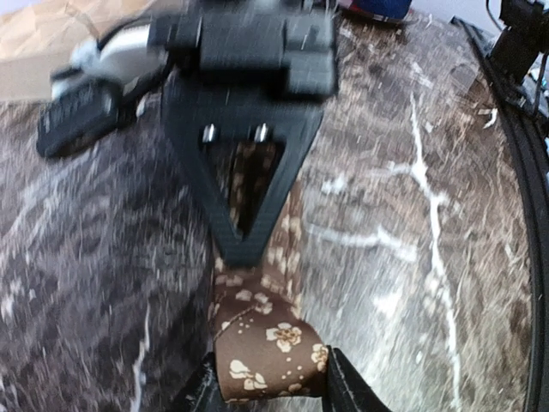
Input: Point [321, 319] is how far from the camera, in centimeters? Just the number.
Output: 14.0
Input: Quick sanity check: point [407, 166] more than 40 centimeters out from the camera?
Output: no
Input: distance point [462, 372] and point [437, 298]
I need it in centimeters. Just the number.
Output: 4.9
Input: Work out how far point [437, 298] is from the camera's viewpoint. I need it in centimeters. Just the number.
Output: 14.7
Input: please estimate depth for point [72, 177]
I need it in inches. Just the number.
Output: 6.8
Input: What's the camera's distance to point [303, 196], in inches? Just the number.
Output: 6.9
